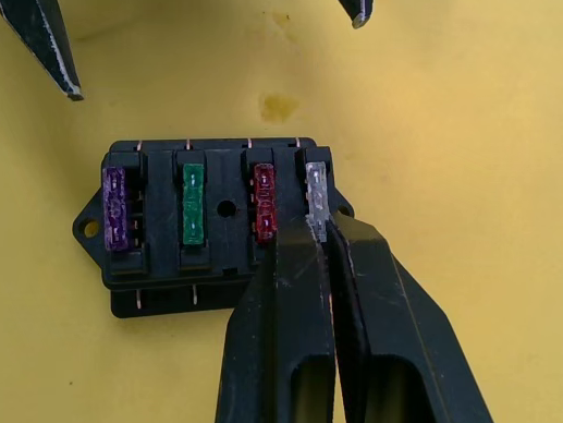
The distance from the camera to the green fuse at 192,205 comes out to 12 cm.
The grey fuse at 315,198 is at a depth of 11 cm.
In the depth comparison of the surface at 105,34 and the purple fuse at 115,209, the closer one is the purple fuse at 115,209.
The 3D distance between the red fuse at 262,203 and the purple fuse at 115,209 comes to 4 cm.
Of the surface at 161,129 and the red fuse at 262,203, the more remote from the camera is the surface at 161,129.
